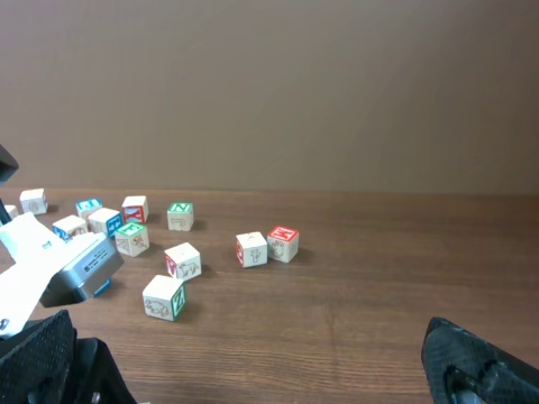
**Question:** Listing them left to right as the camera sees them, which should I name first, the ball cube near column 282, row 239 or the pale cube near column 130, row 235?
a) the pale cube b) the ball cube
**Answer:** a) the pale cube

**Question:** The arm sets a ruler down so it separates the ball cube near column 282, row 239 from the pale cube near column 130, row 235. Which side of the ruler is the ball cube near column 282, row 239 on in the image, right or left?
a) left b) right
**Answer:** b) right

